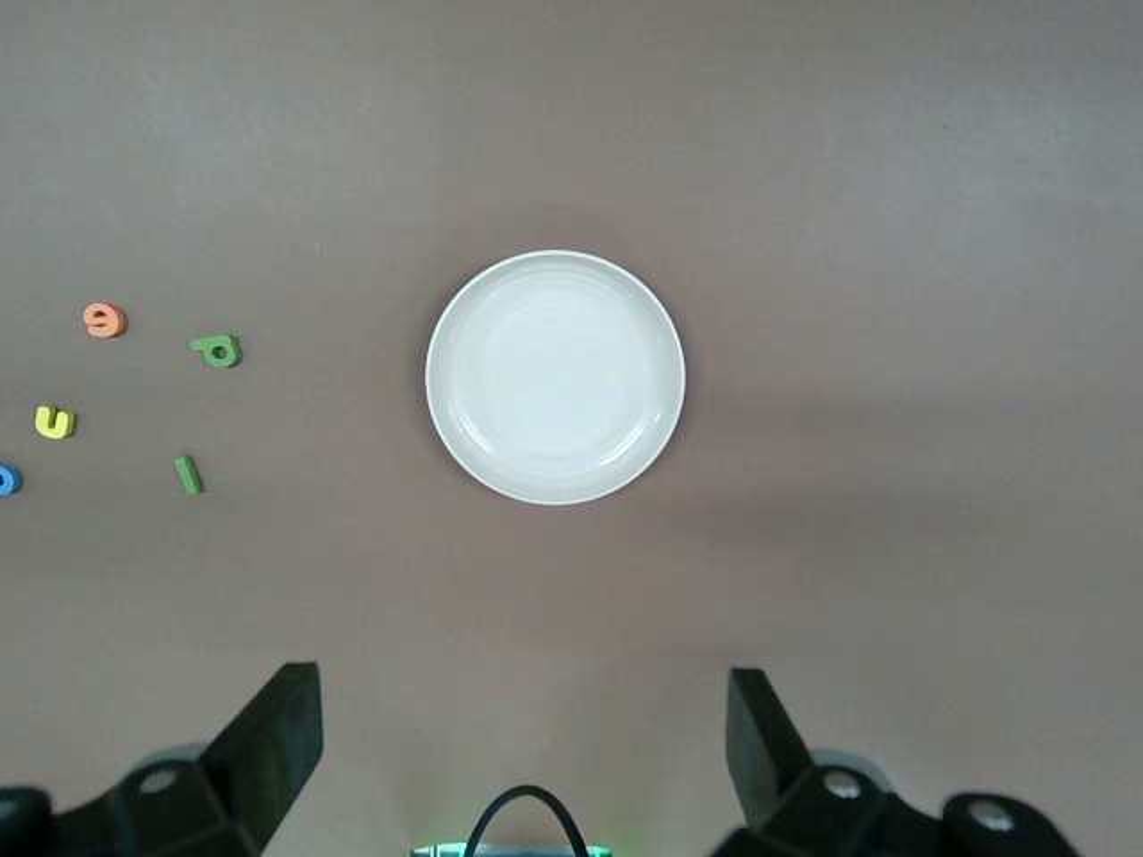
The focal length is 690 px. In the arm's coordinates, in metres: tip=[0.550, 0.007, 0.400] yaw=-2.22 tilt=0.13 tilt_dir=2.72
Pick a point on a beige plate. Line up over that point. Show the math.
Beige plate: pixel (556, 377)
Where the gripper would land: (542, 387)
Error right in the picture ≈ 0.010 m
Error up in the picture ≈ 0.008 m
Picture right, in the arm's axes = (cos(yaw), sin(yaw)) = (cos(-2.22), sin(-2.22)) = (-0.605, -0.797)
Picture up, in the arm's axes = (-sin(yaw), cos(yaw)) = (0.797, -0.605)
Move = error right × picture right + error up × picture up = 0.010 × (-0.605, -0.797) + 0.008 × (0.797, -0.605) = (0.000, -0.013) m
Goal = tip + move = (0.550, 0.007) + (0.000, -0.013) = (0.550, -0.006) m
Distance to move = √(0.000² + (-0.013)²) = 0.013 m
Lined up before the move (within 0.02 m)? 0.013 < 0.02, so yes
